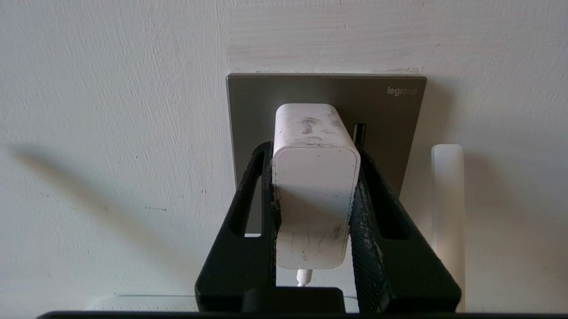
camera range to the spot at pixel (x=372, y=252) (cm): 7.8
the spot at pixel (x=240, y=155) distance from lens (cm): 14.1
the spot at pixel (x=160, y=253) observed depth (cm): 18.7
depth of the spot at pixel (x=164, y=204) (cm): 16.8
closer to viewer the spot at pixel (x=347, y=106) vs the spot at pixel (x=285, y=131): spot at pixel (x=285, y=131)
